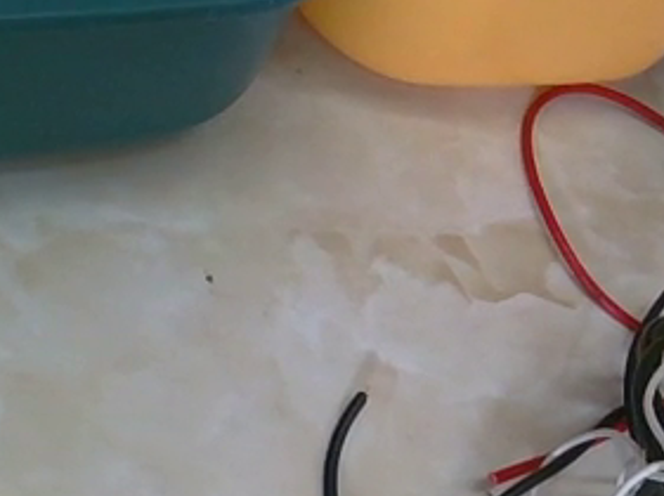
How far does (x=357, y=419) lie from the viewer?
22.5 cm

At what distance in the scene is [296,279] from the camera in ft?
0.78

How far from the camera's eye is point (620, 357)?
266 millimetres

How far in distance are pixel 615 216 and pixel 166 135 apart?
140 millimetres

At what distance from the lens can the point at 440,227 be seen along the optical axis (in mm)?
264

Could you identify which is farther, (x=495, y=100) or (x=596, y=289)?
(x=495, y=100)

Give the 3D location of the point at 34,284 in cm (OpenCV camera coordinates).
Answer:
(-6.7, 0.9, 21.3)

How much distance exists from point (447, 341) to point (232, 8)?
10.7cm

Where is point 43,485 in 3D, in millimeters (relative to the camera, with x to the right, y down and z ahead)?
(-60, 50, 191)

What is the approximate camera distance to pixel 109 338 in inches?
8.37

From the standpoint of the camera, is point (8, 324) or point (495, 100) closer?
point (8, 324)

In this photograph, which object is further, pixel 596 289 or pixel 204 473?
pixel 596 289

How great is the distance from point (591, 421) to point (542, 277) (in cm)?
4.4

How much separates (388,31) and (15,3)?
0.378ft

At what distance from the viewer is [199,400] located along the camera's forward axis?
21.3 centimetres

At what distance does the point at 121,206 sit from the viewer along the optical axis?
0.756 feet

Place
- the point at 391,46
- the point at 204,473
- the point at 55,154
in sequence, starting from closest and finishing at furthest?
the point at 204,473, the point at 55,154, the point at 391,46

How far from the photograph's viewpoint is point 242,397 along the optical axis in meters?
0.22

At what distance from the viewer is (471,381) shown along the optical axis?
0.796 feet

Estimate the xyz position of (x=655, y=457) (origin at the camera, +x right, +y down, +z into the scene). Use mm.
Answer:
(72, 46, 201)

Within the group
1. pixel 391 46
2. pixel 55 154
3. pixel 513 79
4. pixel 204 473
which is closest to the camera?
pixel 204 473

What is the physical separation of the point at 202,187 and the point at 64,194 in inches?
1.34

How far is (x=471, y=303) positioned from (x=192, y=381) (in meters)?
0.08
